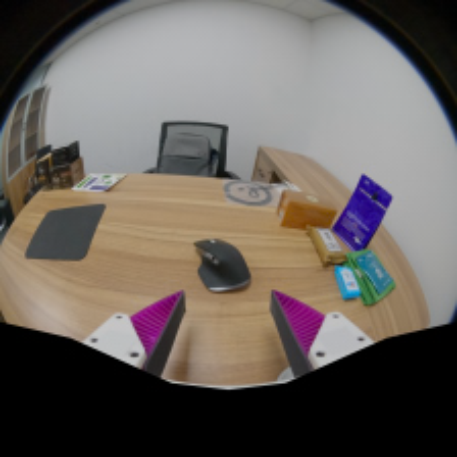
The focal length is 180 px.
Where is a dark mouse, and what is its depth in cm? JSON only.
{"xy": [223, 268], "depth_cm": 27.3}
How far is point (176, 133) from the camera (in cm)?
94.6
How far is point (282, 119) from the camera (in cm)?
139.8
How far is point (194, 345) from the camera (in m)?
0.200
